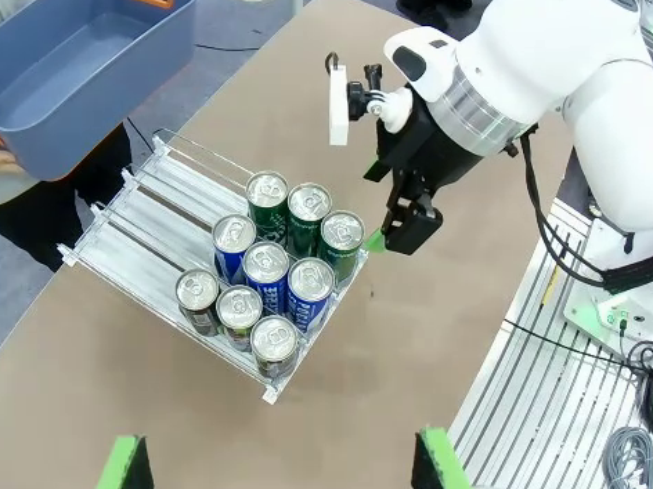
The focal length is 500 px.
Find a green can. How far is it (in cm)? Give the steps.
Pixel: (267, 187)
Edges: (249, 207), (287, 207)
Size in the image = 287 − 249 = 38 px
Real size ≈ 4.4 cm
Depth = focal length × real size ÷ size in the image = 500 × 4.4 ÷ 38 = 57.9 cm
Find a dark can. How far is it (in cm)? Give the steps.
Pixel: (267, 263)
Edges: (246, 278), (285, 278)
Size in the image = 285 − 246 = 39 px
Real size ≈ 4.3 cm
Depth = focal length × real size ÷ size in the image = 500 × 4.3 ÷ 39 = 55.1 cm
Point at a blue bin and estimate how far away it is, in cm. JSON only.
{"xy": [61, 72], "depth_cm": 54.3}
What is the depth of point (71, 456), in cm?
60.5
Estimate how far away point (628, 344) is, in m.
0.77
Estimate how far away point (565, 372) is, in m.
0.78
